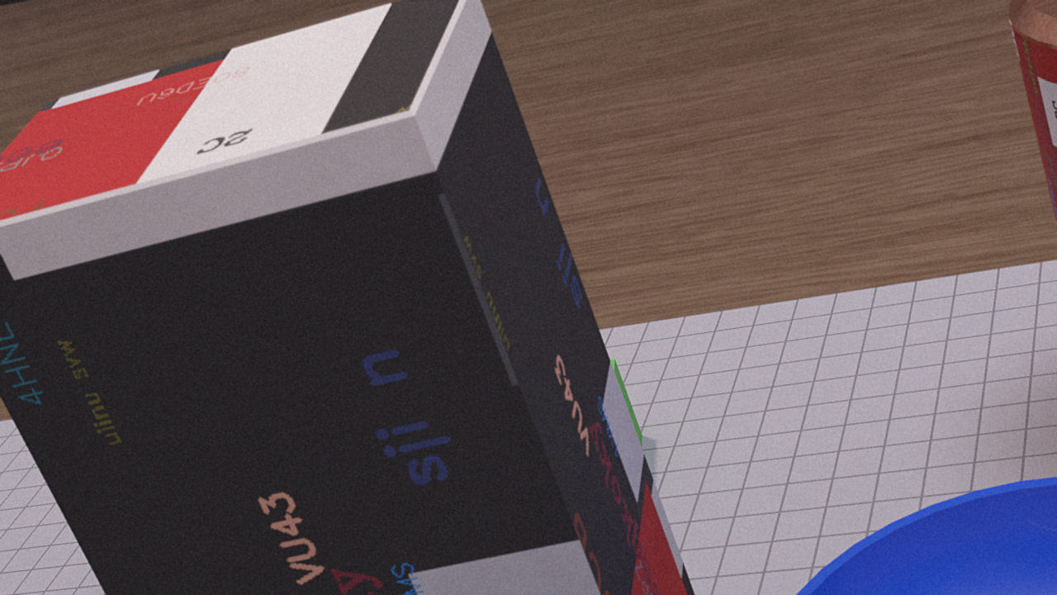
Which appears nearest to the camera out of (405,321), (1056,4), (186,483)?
(405,321)

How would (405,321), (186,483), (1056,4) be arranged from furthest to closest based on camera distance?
(1056,4), (186,483), (405,321)

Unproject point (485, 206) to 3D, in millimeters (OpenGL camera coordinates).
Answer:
(-8, 16, -340)

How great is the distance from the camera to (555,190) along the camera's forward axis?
2883 mm

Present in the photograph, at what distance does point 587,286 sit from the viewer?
2559 mm

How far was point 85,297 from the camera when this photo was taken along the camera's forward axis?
1.109ft

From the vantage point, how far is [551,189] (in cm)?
289.1

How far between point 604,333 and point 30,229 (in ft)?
0.906

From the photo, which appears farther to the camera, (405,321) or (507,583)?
(507,583)

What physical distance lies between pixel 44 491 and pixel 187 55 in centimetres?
372.6

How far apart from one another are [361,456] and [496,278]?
42mm

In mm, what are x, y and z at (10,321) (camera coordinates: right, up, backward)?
(-94, -4, -343)

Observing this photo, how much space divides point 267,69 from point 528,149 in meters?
0.055

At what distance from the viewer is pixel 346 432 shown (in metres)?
0.345

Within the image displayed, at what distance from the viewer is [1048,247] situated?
7.362 feet

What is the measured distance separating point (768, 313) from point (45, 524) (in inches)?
9.29

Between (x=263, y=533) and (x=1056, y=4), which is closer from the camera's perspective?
(x=263, y=533)

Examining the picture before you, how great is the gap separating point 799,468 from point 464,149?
0.183 m

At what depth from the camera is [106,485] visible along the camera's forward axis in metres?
0.358

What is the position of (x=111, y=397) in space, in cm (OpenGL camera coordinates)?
(-7.7, -1.8, -34.8)

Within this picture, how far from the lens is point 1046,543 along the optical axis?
0.404 meters

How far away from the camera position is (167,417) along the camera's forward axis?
0.349m
